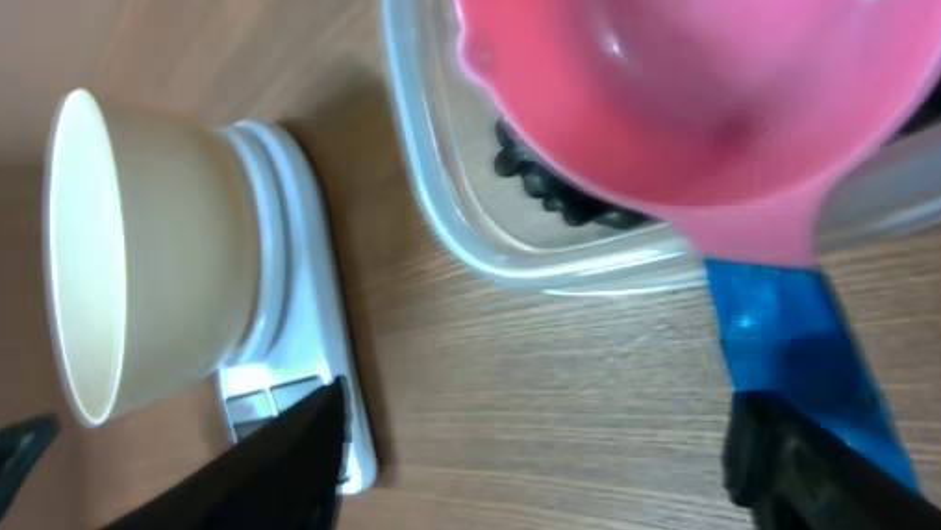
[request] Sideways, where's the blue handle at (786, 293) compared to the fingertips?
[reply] 3.6 cm right.
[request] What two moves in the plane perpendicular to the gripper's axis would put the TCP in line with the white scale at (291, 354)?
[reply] 13.8 cm left, 13.8 cm down.
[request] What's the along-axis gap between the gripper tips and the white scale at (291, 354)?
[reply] 18.2 cm.
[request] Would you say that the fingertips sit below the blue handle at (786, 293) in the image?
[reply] Yes.
